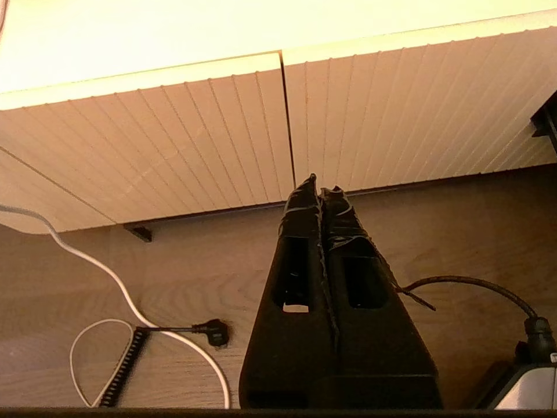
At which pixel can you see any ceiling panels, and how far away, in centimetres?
I don't see the ceiling panels anywhere in the frame.
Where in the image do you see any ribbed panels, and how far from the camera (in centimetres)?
x=187, y=140, 45.1 cm
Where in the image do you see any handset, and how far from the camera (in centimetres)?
I can't tell, because I don't see any handset.
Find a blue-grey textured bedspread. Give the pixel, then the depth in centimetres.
The camera can't see the blue-grey textured bedspread from here.
